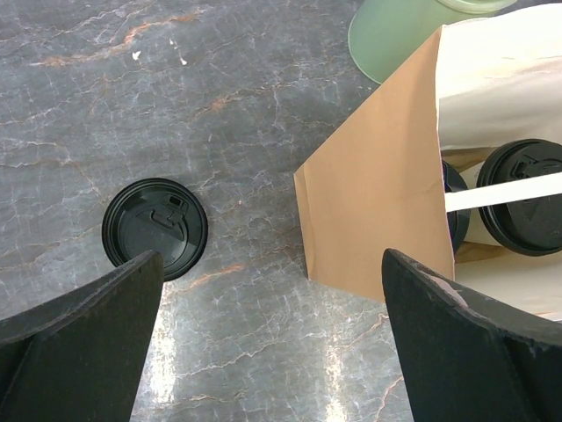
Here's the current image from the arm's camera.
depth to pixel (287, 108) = 40.5 cm
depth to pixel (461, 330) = 8.6 cm
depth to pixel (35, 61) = 36.8 cm
